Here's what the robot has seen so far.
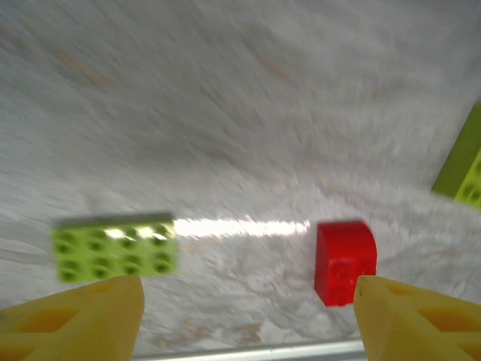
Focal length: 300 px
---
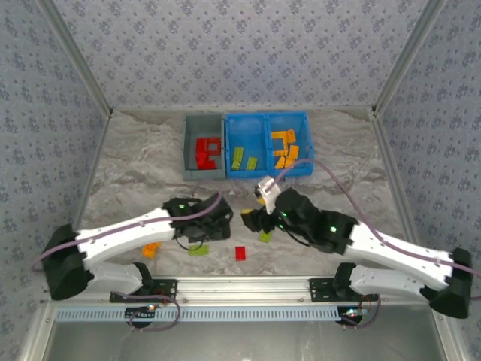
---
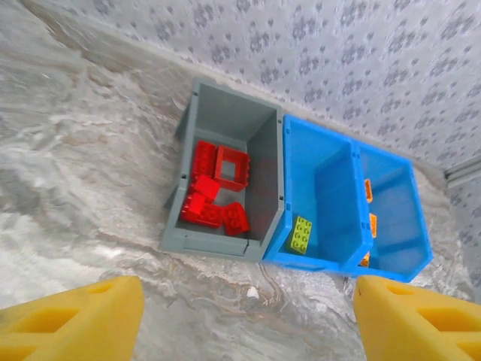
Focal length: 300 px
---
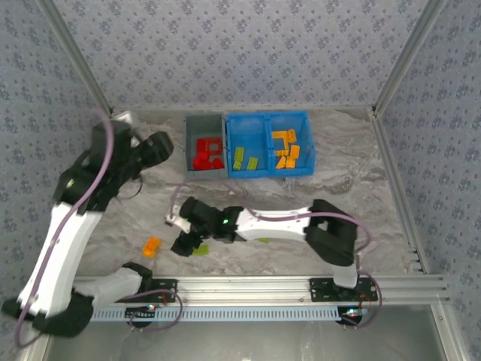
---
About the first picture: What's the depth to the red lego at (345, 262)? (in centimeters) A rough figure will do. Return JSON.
{"value_cm": 18}
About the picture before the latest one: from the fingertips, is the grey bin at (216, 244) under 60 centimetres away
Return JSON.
{"value": true}
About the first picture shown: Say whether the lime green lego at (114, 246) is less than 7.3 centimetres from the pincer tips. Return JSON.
{"value": false}
